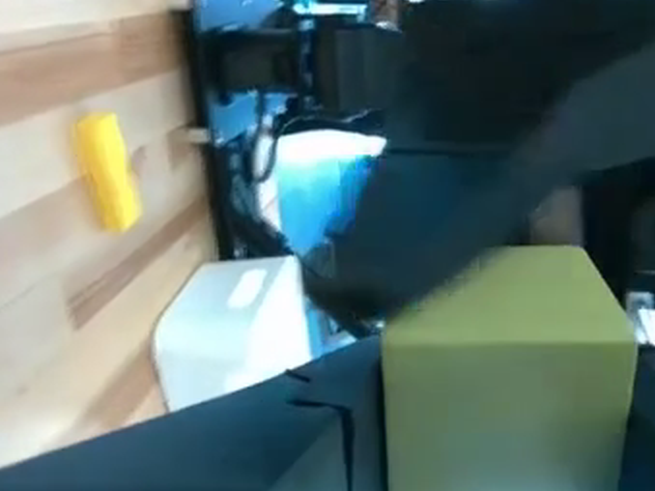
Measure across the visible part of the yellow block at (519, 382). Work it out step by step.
Real size ≈ 3.2 cm
Endpoints: (385, 390), (632, 377)
Size in pixels = √((632 - 385)² + (390 - 377)²) = 247 px
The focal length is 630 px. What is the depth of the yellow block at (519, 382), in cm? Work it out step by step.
Depth = focal length · real size / size in pixels = 630 · 3.2 / 247 = 8.2 cm
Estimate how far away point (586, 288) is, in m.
0.09
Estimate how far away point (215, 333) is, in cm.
47.6
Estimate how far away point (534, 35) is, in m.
0.12
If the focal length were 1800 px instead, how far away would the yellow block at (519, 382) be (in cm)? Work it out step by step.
Depth = focal length · real size / size in pixels = 1800 · 3.2 / 247 = 23.3 cm
